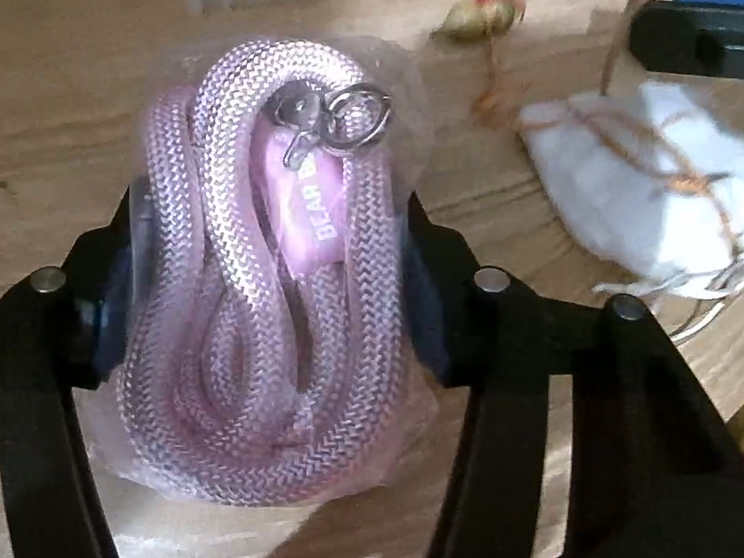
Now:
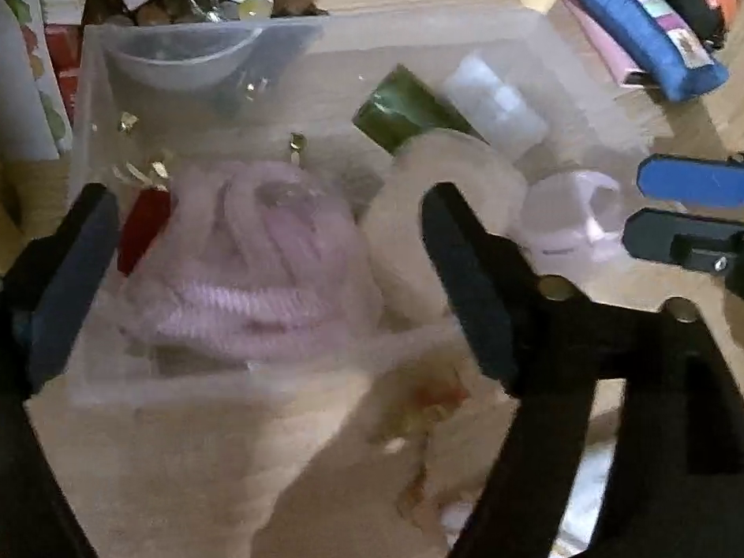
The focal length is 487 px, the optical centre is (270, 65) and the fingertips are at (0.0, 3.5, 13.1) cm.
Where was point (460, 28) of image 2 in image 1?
out of view
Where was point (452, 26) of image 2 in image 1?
out of view
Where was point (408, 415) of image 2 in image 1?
[467, 24]
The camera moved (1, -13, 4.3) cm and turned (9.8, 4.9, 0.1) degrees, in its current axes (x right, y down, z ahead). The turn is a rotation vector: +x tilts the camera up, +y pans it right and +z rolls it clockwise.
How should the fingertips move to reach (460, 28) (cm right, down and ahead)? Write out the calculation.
Same point in image 1: out of view, so can't triangulate
Depth ~ 25.8 cm
Right of the camera ~ 10.6 cm
Down from the camera ~ -2.1 cm
Offset = (right, down, depth) - fingertips = (10.6, -2.1, 25.8) - (0.0, 3.5, 13.1) = (10.6, -5.6, 12.7) cm
Is that point where the fingertips would close? no
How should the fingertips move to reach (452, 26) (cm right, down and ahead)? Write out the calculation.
Same point in image 1: out of view, so can't triangulate
Depth ~ 25.4 cm
Right of the camera ~ 10.0 cm
Down from the camera ~ -2.2 cm
Offset = (right, down, depth) - fingertips = (10.0, -2.2, 25.4) - (0.0, 3.5, 13.1) = (10.0, -5.7, 12.3) cm
Is that point where the fingertips would close? no
